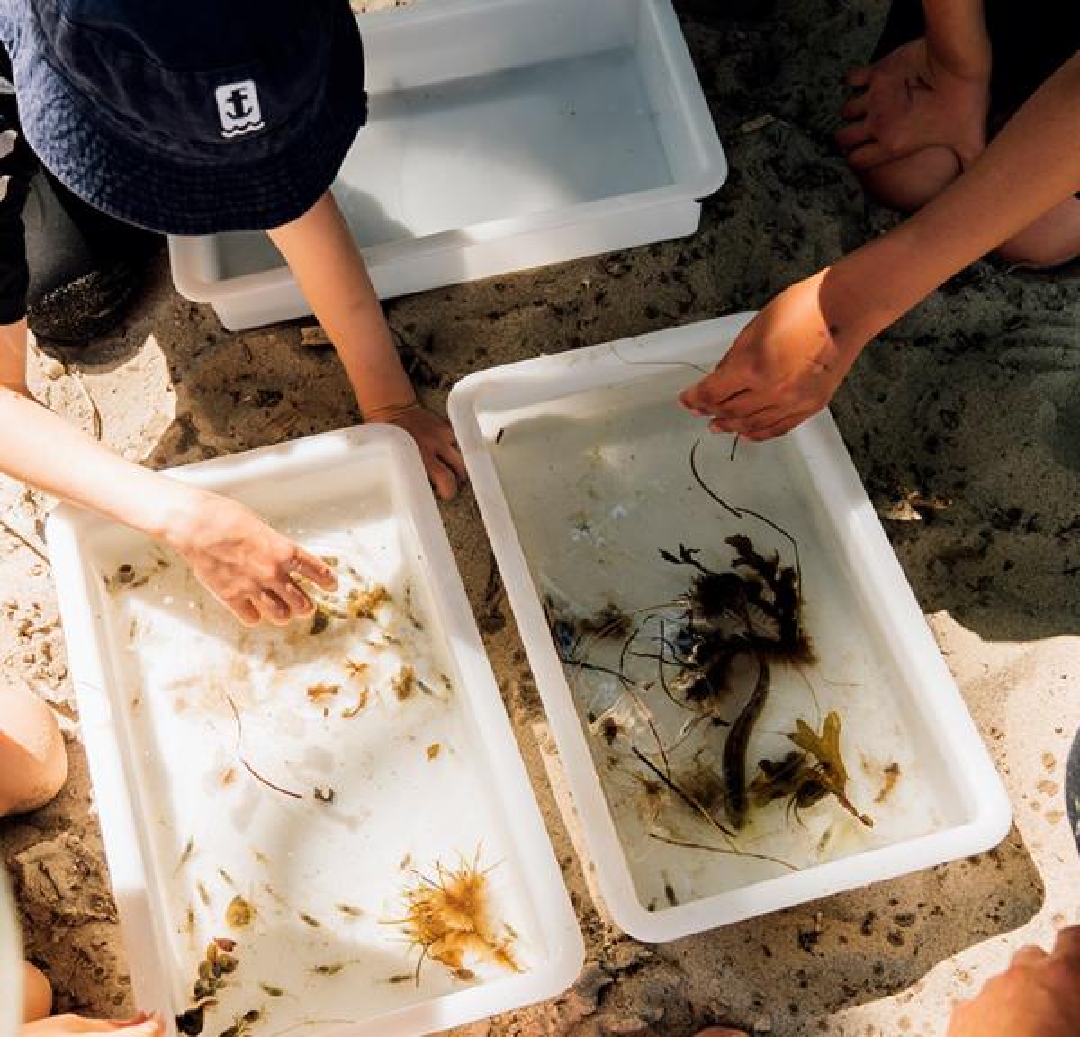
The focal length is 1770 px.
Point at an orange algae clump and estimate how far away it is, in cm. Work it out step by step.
Location: (456, 920)
Opposite edges: (416, 883), (519, 971)
Size in pixels = sqrt((519 - 416)^2 + (971 - 883)^2) = 135 px
Real size ≈ 9.5 cm
Distance = focal length * real size / size in pixels = 1770 * 9.5 / 135 = 124.6 cm
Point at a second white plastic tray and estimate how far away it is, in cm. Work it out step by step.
Location: (618, 699)
Opposite edges: (542, 359), (866, 883)
Size in pixels = sqrt((866 - 542)^2 + (883 - 359)^2) = 616 px
Real size ≈ 45.0 cm
Distance = focal length * real size / size in pixels = 1770 * 45.0 / 616 = 129.3 cm
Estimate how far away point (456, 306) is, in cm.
141.9
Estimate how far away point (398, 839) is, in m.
1.269
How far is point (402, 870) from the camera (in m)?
1.263
